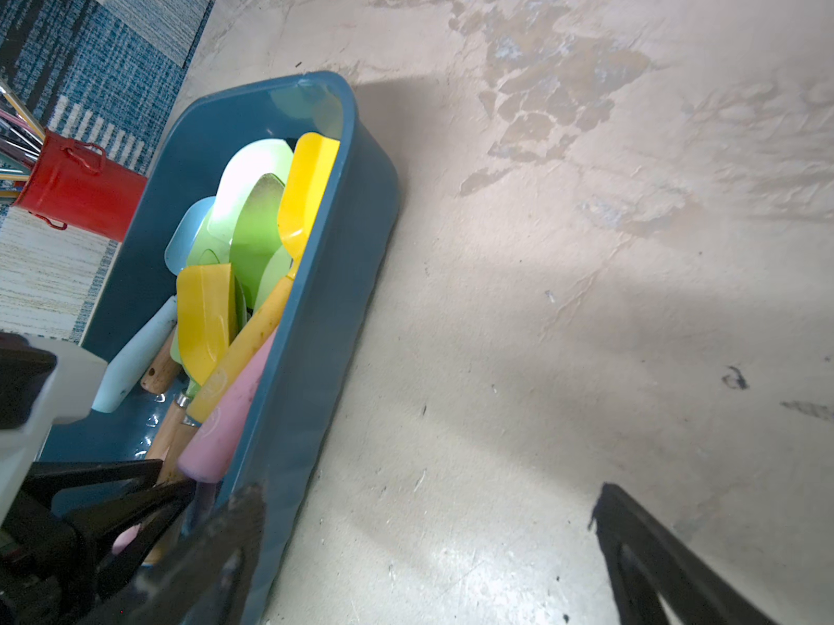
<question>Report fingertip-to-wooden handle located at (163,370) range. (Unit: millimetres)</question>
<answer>327</answer>
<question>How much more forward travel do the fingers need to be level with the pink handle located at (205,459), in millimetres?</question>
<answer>77</answer>
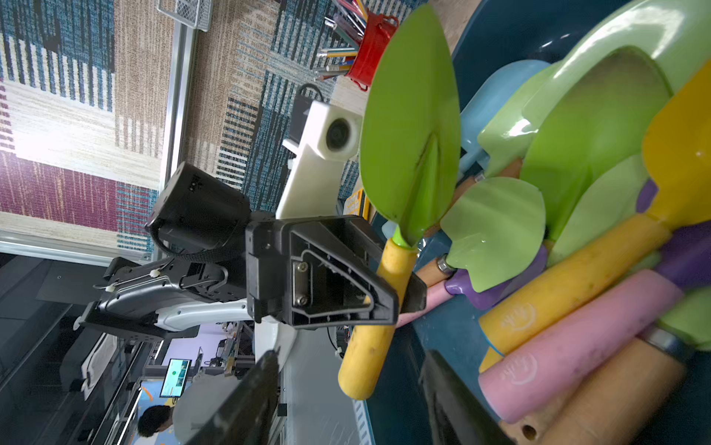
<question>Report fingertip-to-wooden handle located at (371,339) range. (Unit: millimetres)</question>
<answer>54</answer>
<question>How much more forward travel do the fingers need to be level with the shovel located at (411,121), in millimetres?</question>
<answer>64</answer>
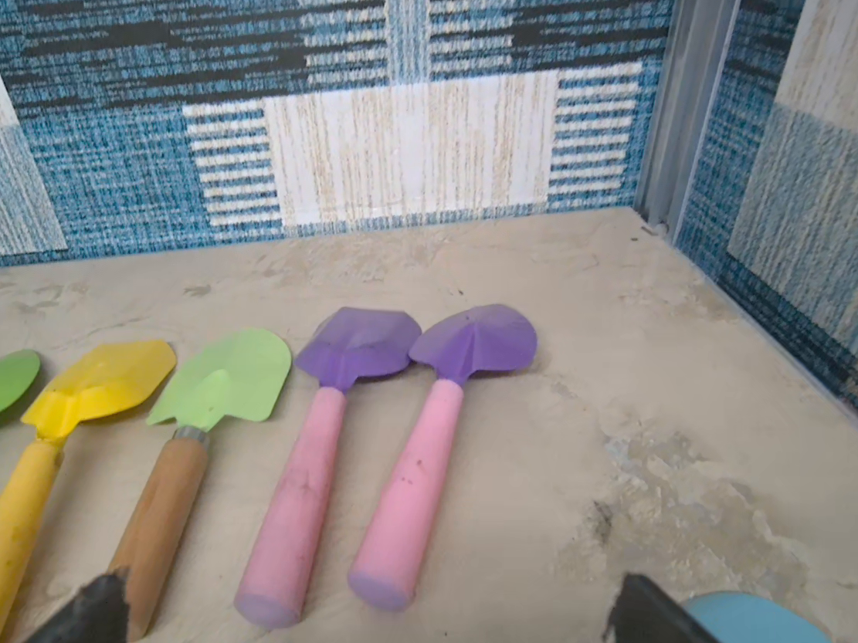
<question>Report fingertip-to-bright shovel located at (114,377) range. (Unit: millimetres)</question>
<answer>241</answer>
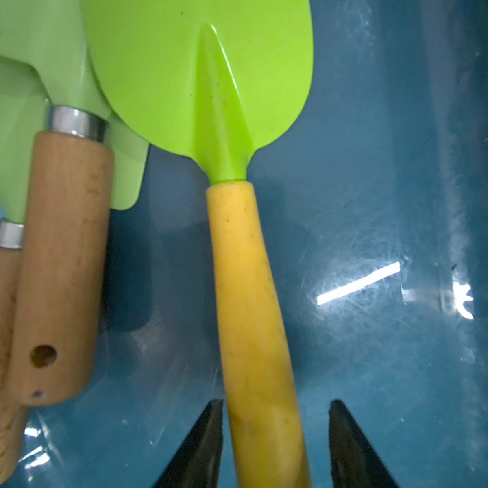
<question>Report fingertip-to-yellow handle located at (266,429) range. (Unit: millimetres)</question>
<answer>23</answer>
